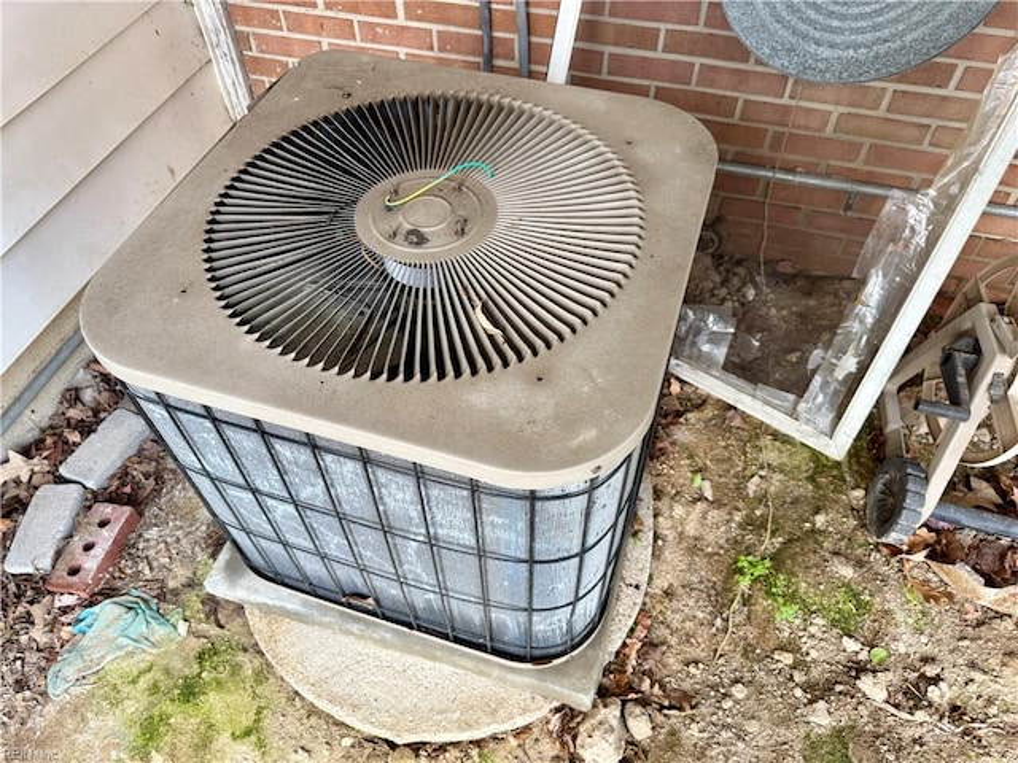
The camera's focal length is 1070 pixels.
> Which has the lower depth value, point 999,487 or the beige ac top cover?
The beige ac top cover.
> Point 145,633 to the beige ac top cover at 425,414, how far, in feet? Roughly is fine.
3ft.
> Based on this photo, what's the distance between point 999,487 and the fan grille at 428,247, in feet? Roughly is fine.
4ft.
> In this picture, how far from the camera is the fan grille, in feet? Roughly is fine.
4ft.
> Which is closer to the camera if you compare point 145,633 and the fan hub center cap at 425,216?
The fan hub center cap at 425,216.
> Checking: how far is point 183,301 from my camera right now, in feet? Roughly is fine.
4ft.
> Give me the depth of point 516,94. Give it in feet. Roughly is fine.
5ft.
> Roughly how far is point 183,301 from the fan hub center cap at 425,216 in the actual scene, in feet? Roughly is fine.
1ft.
